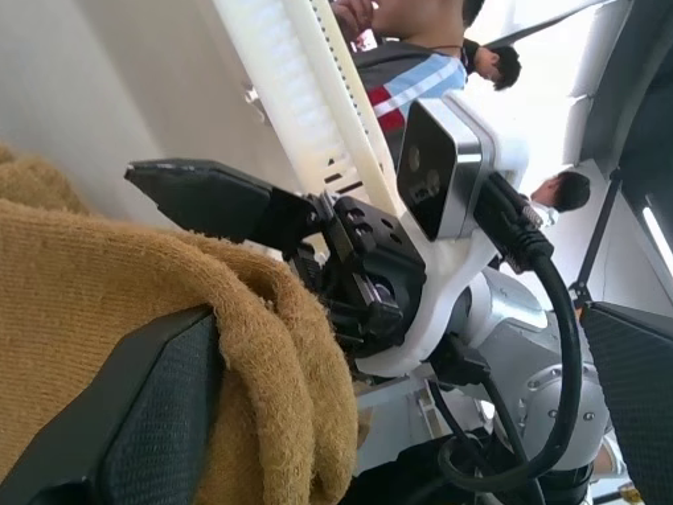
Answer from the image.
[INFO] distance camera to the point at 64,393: 4.4 in
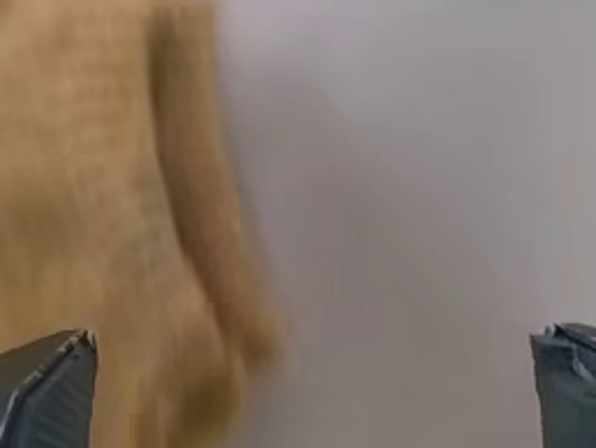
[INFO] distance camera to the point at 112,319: 4.7 in
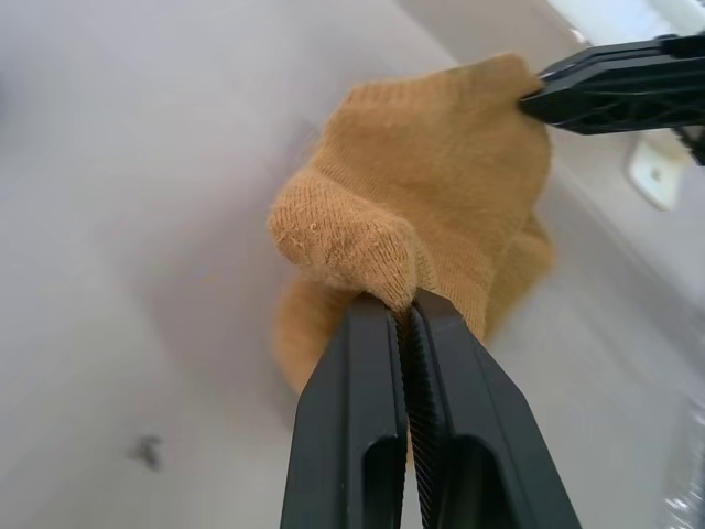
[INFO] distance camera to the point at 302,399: 2.6 in
